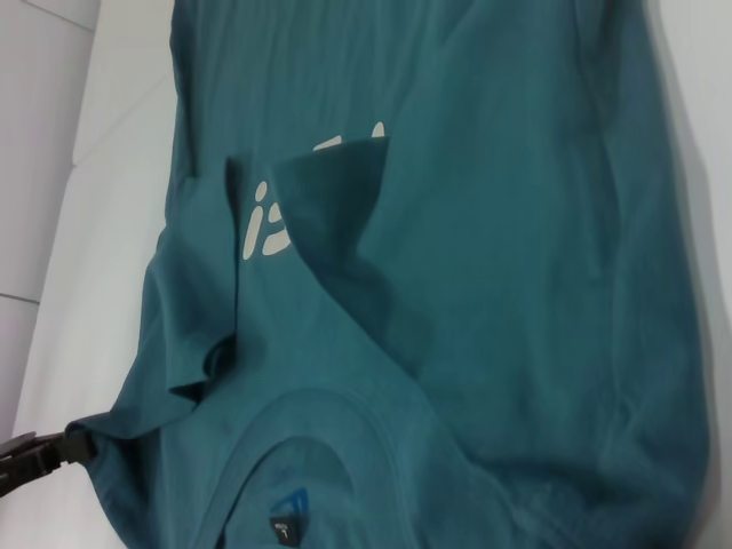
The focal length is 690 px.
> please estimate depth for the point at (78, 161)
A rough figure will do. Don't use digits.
Eight hundred sixty-six millimetres.
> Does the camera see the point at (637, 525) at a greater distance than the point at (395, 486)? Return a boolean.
False
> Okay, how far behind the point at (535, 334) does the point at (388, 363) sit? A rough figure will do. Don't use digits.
Fifty-five millimetres.
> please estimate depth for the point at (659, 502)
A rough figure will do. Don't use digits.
Two hundred one millimetres.
